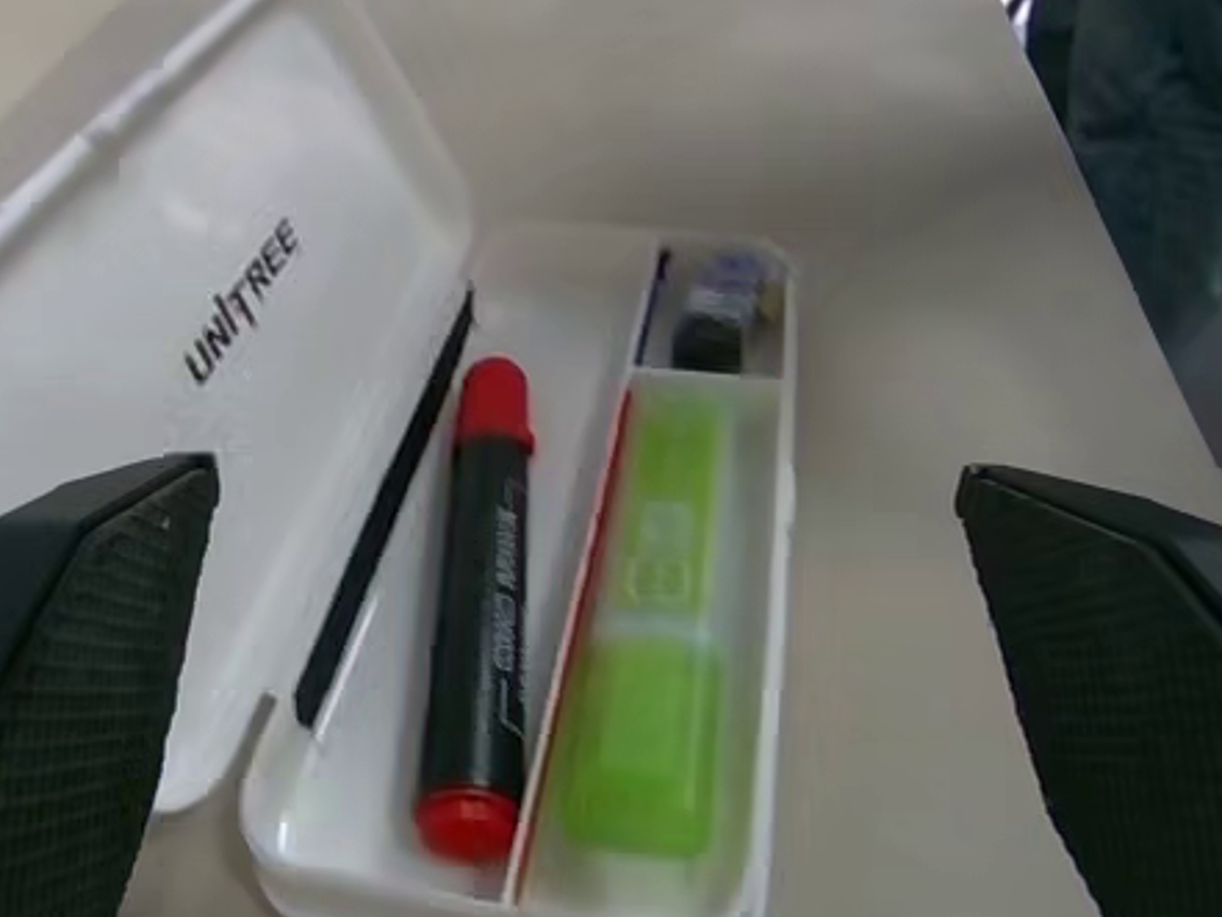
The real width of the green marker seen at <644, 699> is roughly 2.4cm.
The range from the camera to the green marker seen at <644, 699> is 19.6cm.
